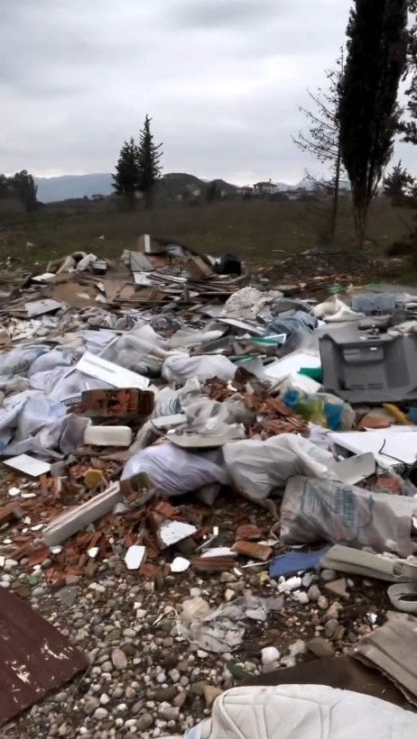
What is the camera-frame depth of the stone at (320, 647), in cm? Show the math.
Edge pixels: (306, 647), (332, 647)
True span across the view ≈ 9.7 cm
Span in the image = 332 − 306 = 26 px
Focal length ≈ 610 px
Depth = focal length × true span / span in the image = 610 × 9.7 / 26 = 227.6 cm
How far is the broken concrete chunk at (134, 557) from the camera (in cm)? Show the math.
Edge pixels: (134, 544), (134, 570)
True span across the view ≈ 12.3 cm
Span in the image = 570 − 544 = 26 px
Depth = focal length × true span / span in the image = 610 × 12.3 / 26 = 288.6 cm
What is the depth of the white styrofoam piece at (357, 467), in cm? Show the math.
Edge pixels: (334, 475), (376, 462)
True span across the view ≈ 23.1 cm
Span in the image = √((376 − 334)² + (475 − 462)²) = 44 px
Depth = focal length × true span / span in the image = 610 × 23.1 / 44 = 320.2 cm
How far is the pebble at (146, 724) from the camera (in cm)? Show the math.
Edge pixels: (145, 713), (145, 733)
True span across the view ≈ 6.8 cm
Span in the image = 733 − 713 = 20 px
Depth = focal length × true span / span in the image = 610 × 6.8 / 20 = 207.4 cm
